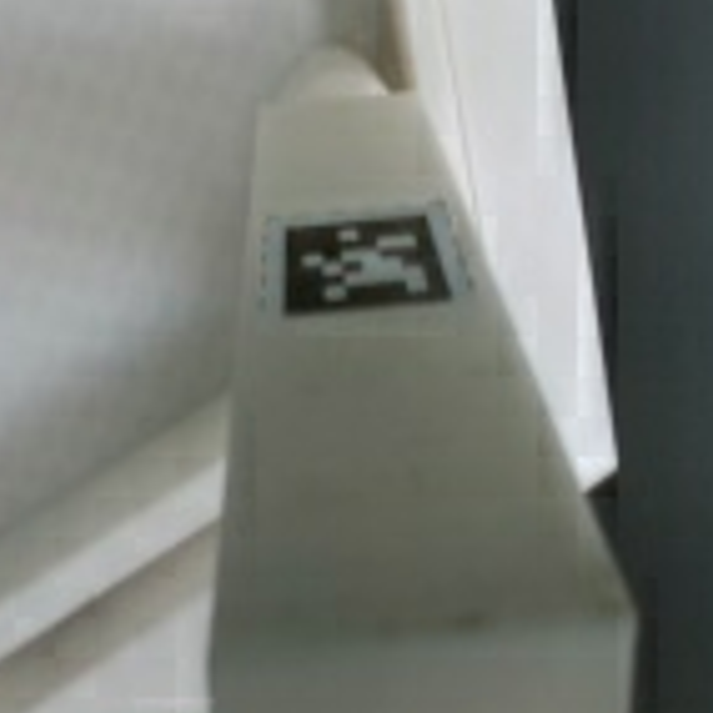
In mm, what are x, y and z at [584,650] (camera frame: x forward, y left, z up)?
(61, -17, -13)

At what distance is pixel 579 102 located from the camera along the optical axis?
18.9cm

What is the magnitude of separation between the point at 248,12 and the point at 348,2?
0.073ft

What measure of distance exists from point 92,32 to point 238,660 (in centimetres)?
13.4

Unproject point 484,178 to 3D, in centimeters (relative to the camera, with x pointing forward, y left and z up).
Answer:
(16.1, -2.6, 2.0)

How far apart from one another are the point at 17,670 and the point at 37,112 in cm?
6.8

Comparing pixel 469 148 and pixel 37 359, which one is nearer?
pixel 469 148

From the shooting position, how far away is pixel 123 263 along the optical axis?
0.182 metres

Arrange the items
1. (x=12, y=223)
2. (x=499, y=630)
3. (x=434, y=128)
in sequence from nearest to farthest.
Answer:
(x=499, y=630)
(x=434, y=128)
(x=12, y=223)

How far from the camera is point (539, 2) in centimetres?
15.5

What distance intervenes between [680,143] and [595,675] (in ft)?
0.496

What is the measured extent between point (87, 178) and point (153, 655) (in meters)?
0.061

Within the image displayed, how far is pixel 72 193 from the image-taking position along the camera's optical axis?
178mm

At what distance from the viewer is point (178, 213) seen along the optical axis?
7.13 inches

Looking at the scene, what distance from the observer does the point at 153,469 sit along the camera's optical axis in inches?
7.06

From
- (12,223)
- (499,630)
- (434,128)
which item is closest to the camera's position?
(499,630)

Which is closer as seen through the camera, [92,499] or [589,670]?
[589,670]

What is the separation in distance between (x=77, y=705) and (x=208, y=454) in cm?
4.1

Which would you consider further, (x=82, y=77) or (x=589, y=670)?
(x=82, y=77)

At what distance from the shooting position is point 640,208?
195 mm

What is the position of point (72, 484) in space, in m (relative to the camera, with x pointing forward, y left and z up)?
(0.190, 0.068, -0.017)

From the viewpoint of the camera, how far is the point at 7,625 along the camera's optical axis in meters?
0.167

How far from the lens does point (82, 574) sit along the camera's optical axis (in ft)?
0.546
